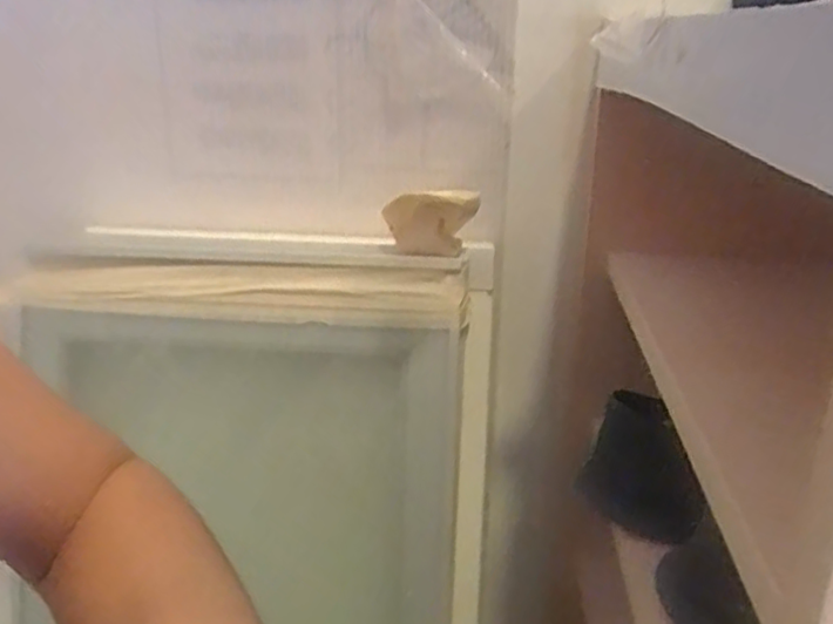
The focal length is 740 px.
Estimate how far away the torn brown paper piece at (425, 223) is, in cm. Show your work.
Opposite edges: (381, 212), (477, 212)
Physical size ~ 7.7 cm
Size in the image = 477 - 381 = 96 px
Depth = focal length * physical size / size in the image = 740 * 7.7 / 96 = 59.4 cm
